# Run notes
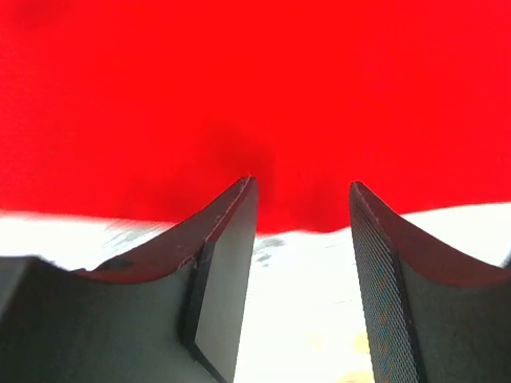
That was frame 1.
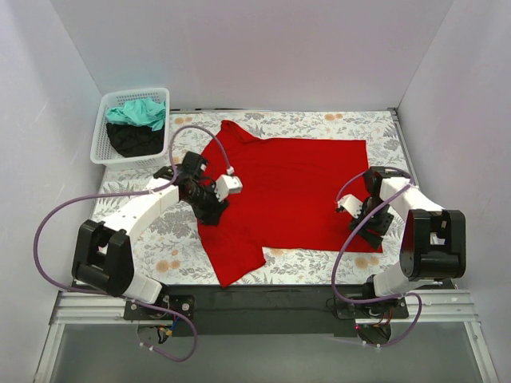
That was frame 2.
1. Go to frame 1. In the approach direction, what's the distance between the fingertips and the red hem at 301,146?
60 mm.
